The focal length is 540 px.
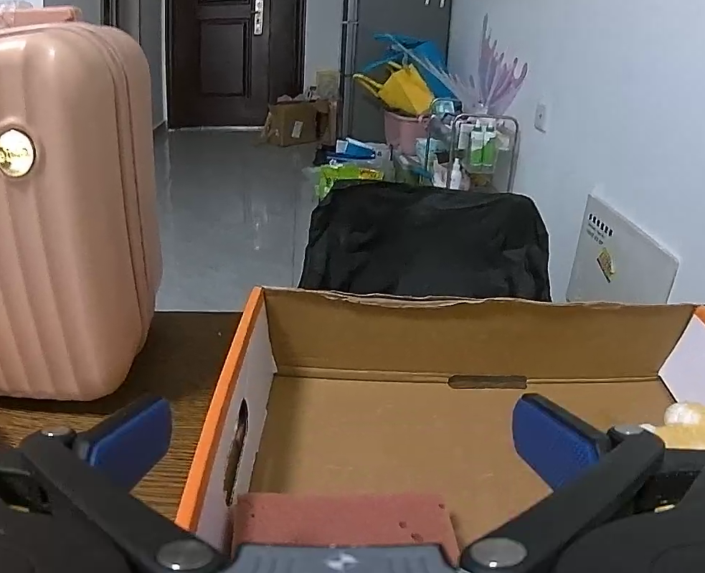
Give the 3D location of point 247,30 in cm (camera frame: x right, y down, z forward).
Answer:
(-86.4, -211.5, 403.1)

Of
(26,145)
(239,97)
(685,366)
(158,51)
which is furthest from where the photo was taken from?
(239,97)

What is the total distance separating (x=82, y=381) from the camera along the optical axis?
0.978ft

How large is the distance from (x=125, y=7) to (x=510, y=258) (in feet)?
10.934

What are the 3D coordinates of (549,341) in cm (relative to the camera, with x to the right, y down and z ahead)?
(13.7, 3.8, 35.5)

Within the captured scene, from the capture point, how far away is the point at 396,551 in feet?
0.202

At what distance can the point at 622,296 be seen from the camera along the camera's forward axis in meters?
1.188

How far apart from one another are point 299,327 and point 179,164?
347.0cm

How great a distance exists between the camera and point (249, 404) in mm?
291

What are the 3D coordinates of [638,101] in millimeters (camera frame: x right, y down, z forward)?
(687, -436, 1099)

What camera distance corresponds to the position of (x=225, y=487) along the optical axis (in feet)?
0.769

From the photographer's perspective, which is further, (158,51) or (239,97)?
(239,97)

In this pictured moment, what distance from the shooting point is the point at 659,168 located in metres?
1.048

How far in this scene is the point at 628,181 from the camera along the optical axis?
1175mm

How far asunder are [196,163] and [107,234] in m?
3.487

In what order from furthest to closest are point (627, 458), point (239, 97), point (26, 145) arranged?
point (239, 97), point (26, 145), point (627, 458)

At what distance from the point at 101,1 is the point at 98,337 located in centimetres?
318.7

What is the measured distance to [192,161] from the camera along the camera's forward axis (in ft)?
11.715

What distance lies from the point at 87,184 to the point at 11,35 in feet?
0.303

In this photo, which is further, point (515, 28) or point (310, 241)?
point (515, 28)

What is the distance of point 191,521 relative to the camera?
0.584 ft

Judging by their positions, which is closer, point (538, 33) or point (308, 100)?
point (538, 33)

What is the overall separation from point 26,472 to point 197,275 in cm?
217.5
